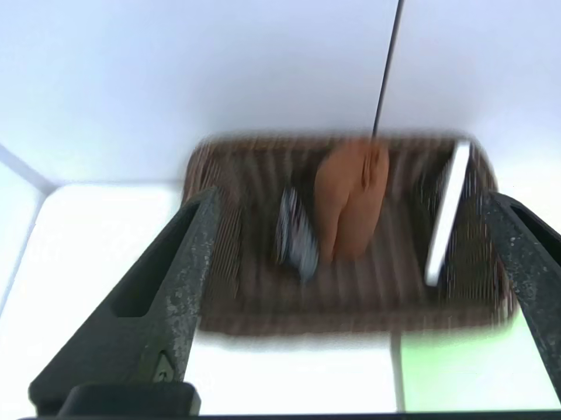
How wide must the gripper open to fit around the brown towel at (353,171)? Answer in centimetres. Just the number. 7.0
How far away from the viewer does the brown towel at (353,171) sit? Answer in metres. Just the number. 0.374
